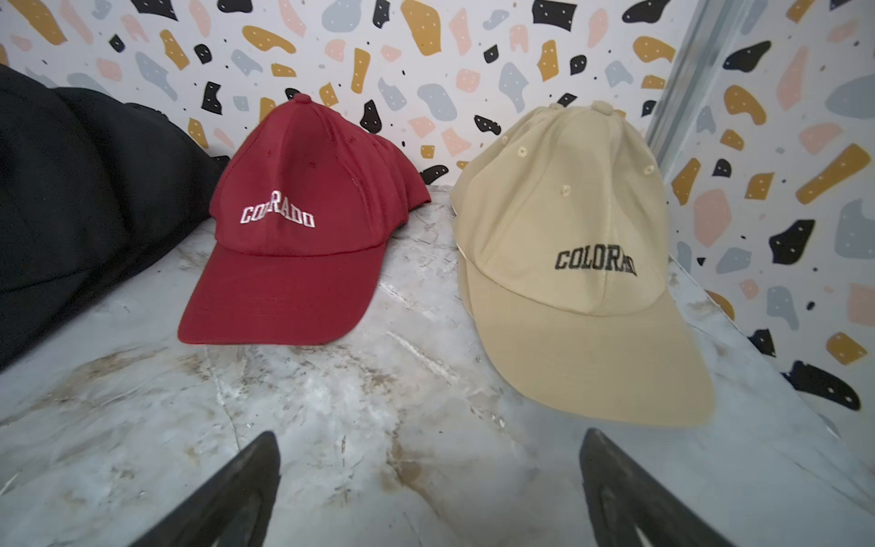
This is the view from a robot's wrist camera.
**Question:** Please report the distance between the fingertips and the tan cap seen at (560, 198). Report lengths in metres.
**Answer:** 0.215 m from the fingertips.

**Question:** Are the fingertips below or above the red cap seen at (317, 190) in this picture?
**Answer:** In the picture, the fingertips are below the red cap seen at (317, 190).

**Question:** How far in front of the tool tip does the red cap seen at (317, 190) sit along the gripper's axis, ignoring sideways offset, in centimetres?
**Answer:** About 21.6 cm, forward only.

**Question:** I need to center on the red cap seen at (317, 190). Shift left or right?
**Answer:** I'm going with left.

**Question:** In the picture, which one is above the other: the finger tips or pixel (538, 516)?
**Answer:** In the picture, the finger tips are above pixel (538, 516).

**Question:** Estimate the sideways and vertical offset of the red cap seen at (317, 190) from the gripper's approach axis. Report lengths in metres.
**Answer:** Move 0.106 m left and 0.025 m up.

